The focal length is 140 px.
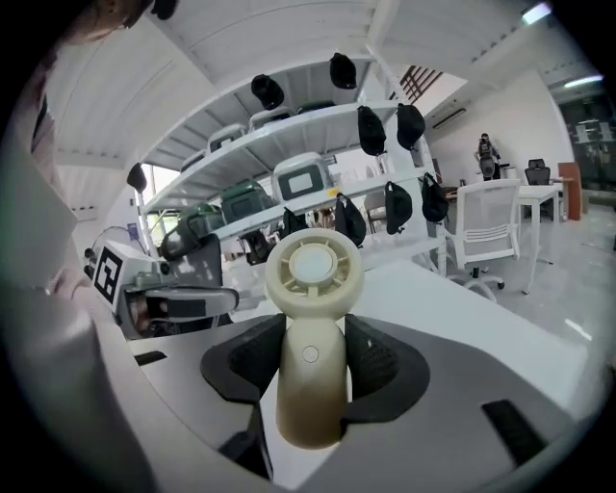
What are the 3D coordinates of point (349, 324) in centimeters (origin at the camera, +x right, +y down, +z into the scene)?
(2.3, 5.1, 8.7)

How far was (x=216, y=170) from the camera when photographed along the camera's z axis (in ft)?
2.651

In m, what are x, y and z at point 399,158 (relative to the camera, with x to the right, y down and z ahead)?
(0.718, -0.736, 1.010)

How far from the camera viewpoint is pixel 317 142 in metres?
0.926

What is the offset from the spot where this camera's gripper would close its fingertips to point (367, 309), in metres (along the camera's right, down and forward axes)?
(0.153, 0.123, 0.264)

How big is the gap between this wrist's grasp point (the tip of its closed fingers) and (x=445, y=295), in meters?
0.402

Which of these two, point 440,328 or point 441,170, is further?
point 441,170

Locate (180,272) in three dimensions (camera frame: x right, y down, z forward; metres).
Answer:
(-0.748, 0.146, 0.638)

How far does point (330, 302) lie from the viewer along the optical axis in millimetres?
86

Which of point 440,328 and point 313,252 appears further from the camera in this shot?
point 440,328

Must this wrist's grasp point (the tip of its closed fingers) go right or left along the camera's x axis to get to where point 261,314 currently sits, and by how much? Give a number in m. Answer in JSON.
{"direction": "left", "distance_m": 0.186}

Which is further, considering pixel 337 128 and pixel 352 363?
pixel 337 128

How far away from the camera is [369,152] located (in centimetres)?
63.1

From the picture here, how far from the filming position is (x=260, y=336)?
0.070m

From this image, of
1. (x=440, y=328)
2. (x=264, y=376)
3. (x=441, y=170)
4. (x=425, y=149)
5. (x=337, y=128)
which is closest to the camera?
(x=264, y=376)

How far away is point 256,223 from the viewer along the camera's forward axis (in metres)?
0.703

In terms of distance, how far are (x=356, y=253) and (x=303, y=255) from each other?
0.038 meters

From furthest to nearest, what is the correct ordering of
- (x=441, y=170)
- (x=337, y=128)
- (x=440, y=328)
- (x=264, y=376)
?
(x=441, y=170), (x=337, y=128), (x=440, y=328), (x=264, y=376)

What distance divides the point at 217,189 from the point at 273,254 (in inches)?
56.50

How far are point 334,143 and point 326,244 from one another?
1225 millimetres

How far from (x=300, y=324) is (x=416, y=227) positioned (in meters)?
1.384

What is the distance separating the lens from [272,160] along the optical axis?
100.6 centimetres

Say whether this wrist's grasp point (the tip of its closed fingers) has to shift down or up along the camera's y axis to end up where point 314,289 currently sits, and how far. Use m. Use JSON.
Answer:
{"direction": "up", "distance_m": 0.024}

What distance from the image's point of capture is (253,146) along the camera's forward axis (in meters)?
0.714

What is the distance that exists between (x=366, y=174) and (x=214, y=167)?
3334mm

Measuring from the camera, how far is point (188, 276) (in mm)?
625

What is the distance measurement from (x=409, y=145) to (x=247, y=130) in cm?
95.3
